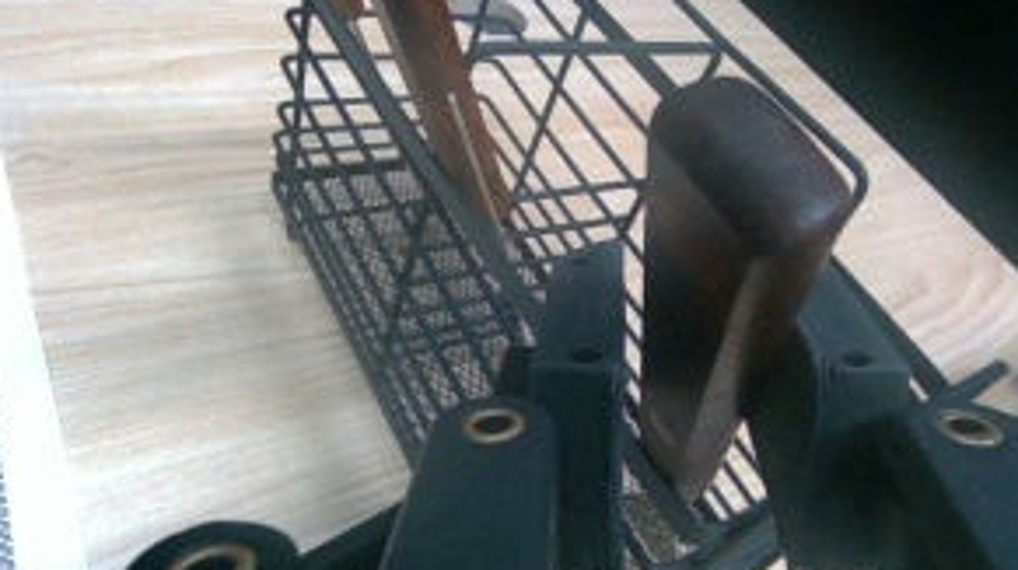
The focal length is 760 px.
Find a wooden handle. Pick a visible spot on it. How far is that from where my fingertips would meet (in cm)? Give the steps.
Where the fingertips would meet: at (680, 334), depth ~ 11.4 cm
Wooden handle: at (439, 68), depth ~ 13.4 cm
Forward = object depth - fingertip depth = 13.4 - 11.4 = 2.0 cm
Right of the fingertips ~ -4.1 cm
Down from the fingertips ~ -4.6 cm
Distance = sqrt(forward**2 + right**2 + down**2) = sqrt(2.0**2 + (-4.1)**2 + (-4.6)**2) = 6.5 cm
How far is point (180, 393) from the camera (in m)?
0.239
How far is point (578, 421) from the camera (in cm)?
7.7
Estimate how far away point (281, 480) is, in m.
0.232
